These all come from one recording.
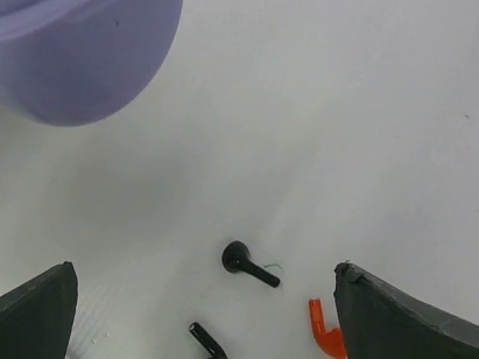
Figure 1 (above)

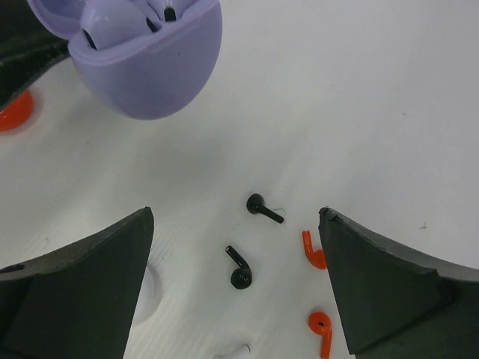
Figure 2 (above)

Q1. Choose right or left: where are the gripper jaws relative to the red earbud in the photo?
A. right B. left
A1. B

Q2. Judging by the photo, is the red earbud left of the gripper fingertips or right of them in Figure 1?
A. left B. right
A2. B

